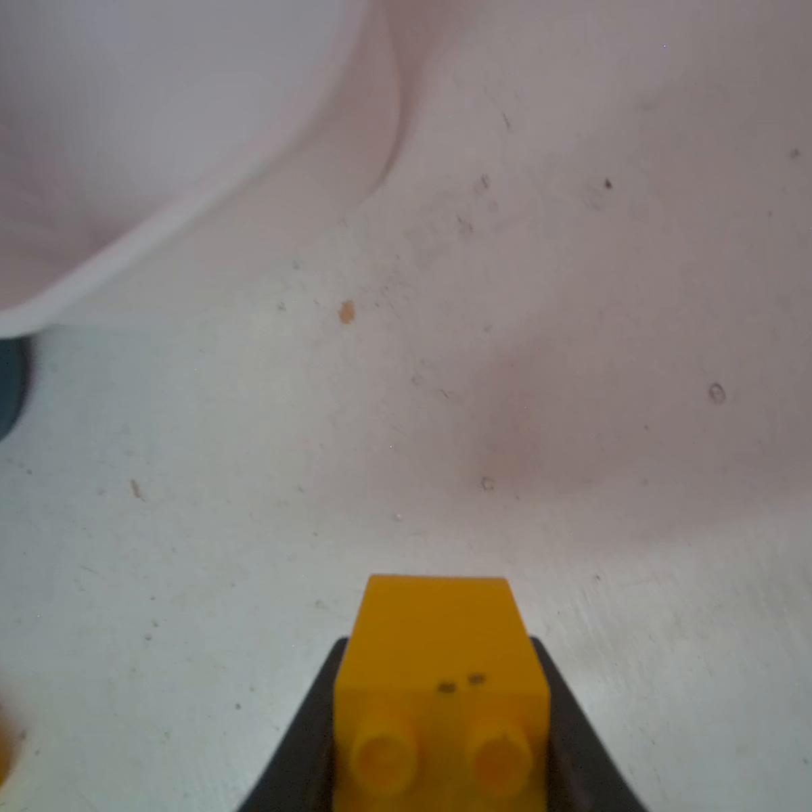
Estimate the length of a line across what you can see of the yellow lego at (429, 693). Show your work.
True span ≈ 3.1 cm
Endpoints: (334, 693), (549, 693)
Span in the image = 549 - 334 = 215 px
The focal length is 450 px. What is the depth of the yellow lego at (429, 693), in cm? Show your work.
Depth = focal length · true span / span in the image = 450 · 3.1 / 215 = 6.5 cm
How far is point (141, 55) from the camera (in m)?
0.178
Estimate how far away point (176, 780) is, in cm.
17.8
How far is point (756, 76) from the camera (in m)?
0.143
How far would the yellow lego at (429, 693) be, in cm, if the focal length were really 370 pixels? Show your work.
Depth = focal length · true span / span in the image = 370 · 3.1 / 215 = 5.3 cm
